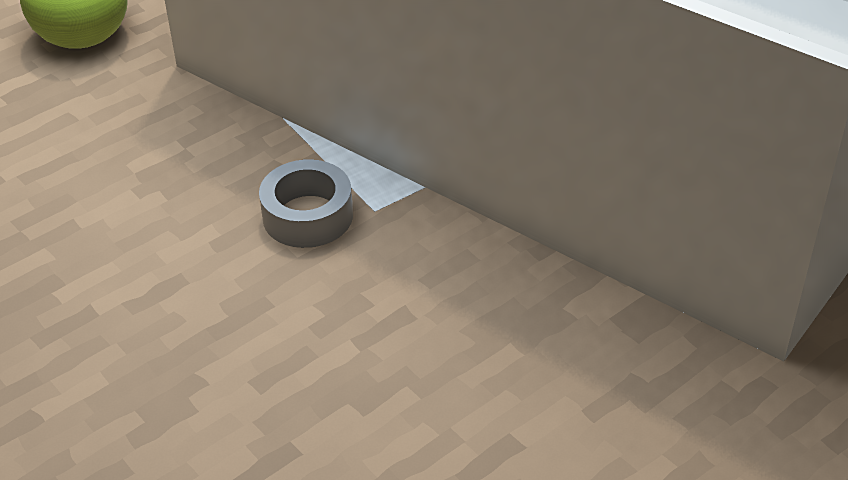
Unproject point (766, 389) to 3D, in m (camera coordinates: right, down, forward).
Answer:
(0.159, 0.070, 0.620)

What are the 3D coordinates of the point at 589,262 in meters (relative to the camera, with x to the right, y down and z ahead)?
(0.084, 0.011, 0.677)

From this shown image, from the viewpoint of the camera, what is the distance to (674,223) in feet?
2.04

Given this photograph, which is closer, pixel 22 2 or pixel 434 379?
pixel 434 379

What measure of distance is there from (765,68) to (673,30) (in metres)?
0.04

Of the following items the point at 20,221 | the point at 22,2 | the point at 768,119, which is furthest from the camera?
the point at 22,2

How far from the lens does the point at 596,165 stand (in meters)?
0.63

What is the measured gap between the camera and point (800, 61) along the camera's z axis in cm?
52.7

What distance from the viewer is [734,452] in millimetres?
595

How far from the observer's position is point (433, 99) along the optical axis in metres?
0.68

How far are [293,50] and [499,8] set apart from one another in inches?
6.14

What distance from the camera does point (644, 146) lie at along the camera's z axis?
606 millimetres

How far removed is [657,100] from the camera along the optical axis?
1.919 ft

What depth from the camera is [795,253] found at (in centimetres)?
58.7

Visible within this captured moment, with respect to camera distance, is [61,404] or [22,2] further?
[22,2]

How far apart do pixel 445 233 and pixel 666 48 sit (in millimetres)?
180

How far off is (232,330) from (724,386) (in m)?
0.24

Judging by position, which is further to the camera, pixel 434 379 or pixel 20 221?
pixel 20 221

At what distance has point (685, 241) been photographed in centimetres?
62.5

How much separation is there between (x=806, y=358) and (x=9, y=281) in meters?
0.40

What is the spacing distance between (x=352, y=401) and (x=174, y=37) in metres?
0.28

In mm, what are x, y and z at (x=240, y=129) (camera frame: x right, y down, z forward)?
(-105, -63, 764)

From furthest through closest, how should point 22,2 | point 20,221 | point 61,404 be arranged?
1. point 22,2
2. point 20,221
3. point 61,404
